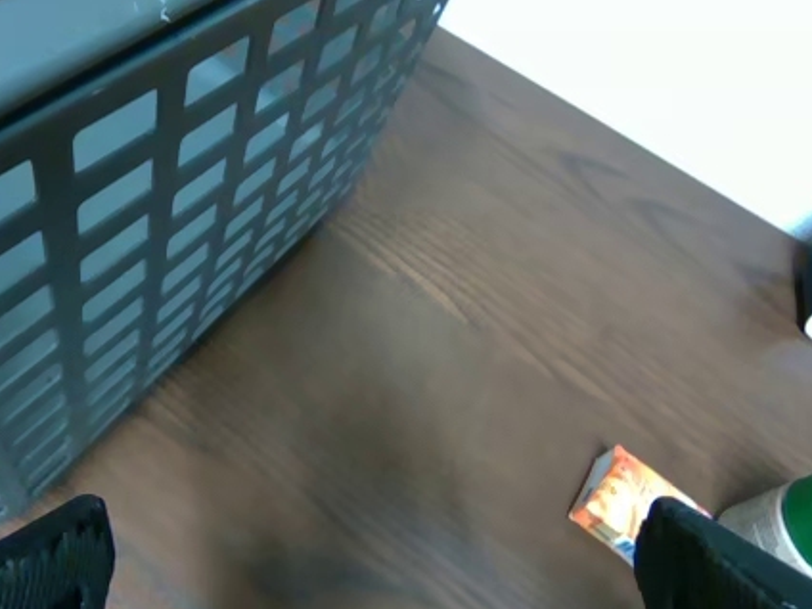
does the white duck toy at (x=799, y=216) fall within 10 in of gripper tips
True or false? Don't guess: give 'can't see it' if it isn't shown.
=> can't see it
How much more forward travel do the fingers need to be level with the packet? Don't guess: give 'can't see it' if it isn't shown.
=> The packet is 8.2 in ahead.
